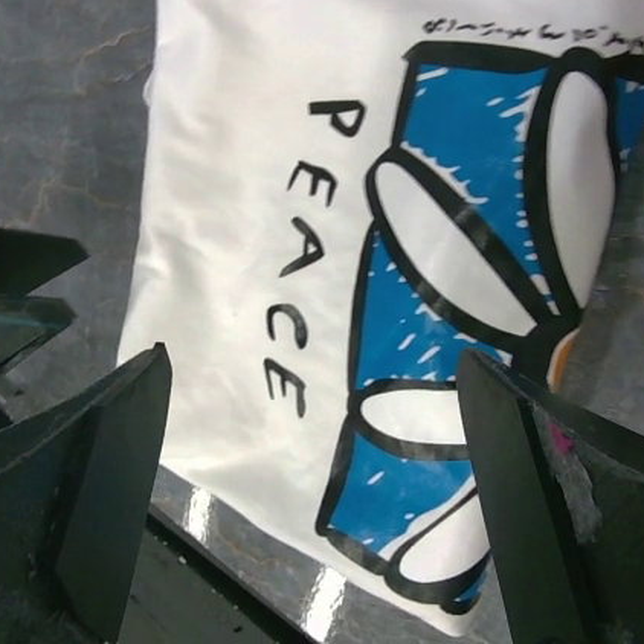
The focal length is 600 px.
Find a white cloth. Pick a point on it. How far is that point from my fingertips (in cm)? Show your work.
Where the fingertips would meet: pixel (312, 362), depth ≈ 14.9 cm
White cloth: pixel (392, 136), depth ≈ 21.9 cm
Ahead = object depth - fingertip depth = 21.9 - 14.9 = 7.0 cm
Right of the fingertips ≈ 2.8 cm
Down from the fingertips ≈ -7.3 cm
Straight-line distance = √(ahead² + right² + down²) = √(7.0² + 2.8² + (-7.3)²) = 10.5 cm
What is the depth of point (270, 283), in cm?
26.1
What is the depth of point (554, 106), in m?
0.19
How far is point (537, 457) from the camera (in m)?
0.10
